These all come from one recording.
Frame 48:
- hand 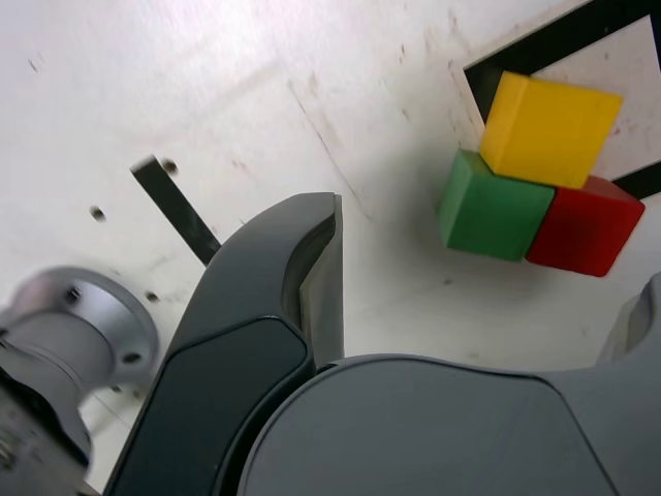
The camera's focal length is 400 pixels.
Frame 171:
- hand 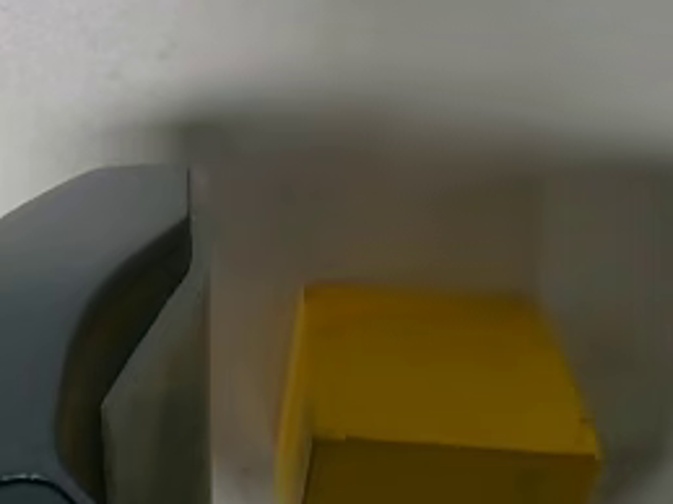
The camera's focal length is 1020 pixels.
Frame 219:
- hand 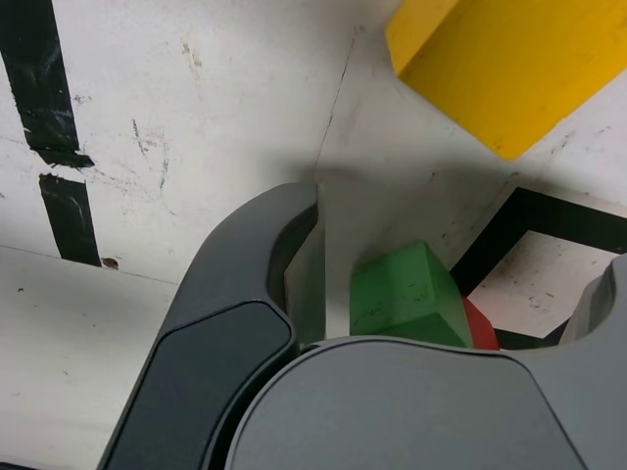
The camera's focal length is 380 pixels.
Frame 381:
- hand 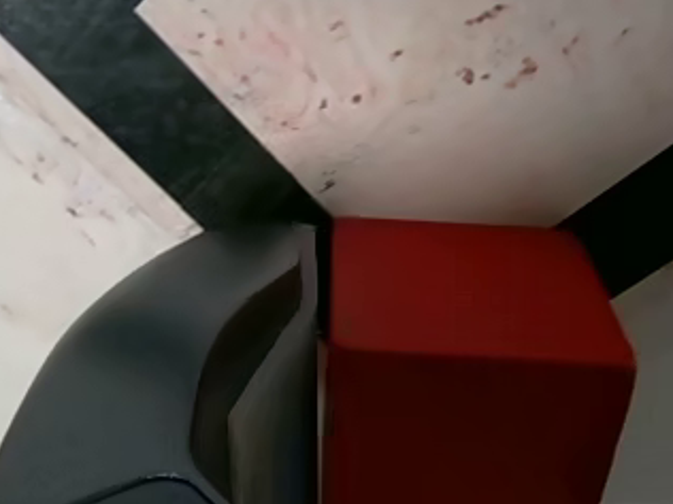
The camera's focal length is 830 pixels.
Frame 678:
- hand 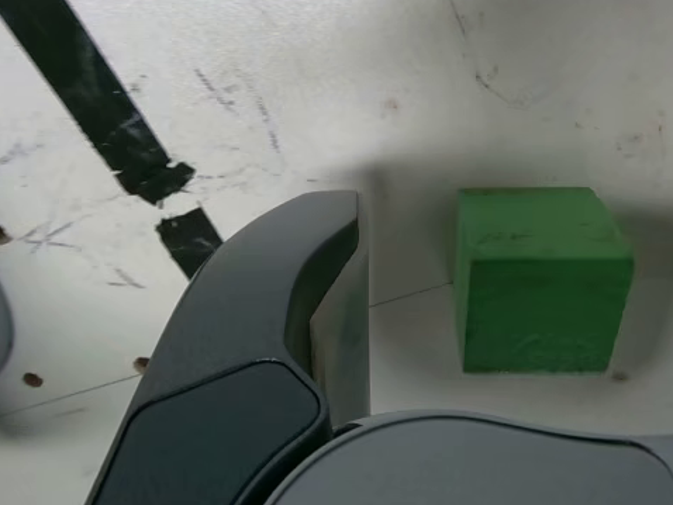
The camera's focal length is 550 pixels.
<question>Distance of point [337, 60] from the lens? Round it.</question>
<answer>Estimated at 6 inches.</answer>
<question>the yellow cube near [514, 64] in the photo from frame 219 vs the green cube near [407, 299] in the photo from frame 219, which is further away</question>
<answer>The green cube sits farther back.</answer>
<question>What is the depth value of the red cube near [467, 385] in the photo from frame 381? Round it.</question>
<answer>4 inches.</answer>
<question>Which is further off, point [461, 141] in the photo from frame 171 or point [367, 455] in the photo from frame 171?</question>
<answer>That's point [461, 141] in the photo from frame 171.</answer>
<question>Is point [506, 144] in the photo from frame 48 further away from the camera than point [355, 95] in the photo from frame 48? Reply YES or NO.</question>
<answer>NO</answer>
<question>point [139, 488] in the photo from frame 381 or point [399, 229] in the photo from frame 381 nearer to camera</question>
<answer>Point [139, 488] in the photo from frame 381.</answer>
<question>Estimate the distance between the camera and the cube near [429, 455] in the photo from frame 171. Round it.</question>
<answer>It's about 5 inches away.</answer>
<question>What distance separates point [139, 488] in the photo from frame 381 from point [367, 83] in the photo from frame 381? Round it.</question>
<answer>About 3 inches apart.</answer>
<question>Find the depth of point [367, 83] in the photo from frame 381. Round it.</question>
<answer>The depth is 5 inches.</answer>
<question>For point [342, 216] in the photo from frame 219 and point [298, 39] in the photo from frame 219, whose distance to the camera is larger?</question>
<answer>The farther one is point [342, 216] in the photo from frame 219.</answer>
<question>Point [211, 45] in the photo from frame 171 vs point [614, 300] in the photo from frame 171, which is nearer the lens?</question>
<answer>Point [211, 45] in the photo from frame 171 is nearer.</answer>
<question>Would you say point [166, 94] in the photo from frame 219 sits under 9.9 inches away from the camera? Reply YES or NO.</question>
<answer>YES</answer>
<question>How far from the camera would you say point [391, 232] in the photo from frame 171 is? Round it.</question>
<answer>Roughly 7 inches.</answer>
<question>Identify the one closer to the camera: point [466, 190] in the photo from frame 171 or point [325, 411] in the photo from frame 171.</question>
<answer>Pretty sure it's point [325, 411] in the photo from frame 171.</answer>
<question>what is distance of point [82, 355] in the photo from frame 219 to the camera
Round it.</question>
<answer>The camera is 10 inches from point [82, 355] in the photo from frame 219.</answer>
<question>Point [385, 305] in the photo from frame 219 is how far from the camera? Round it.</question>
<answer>About 6 inches from the camera.</answer>
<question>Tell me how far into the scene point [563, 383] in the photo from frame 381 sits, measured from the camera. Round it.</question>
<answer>Its depth is about 4 inches.</answer>
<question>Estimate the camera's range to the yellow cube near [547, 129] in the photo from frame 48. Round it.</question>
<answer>It's roughly 7 inches from the lens.</answer>
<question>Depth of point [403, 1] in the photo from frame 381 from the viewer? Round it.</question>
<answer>The depth is 5 inches.</answer>
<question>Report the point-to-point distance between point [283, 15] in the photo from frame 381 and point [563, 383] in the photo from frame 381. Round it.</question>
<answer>The distance is about 3 inches.</answer>
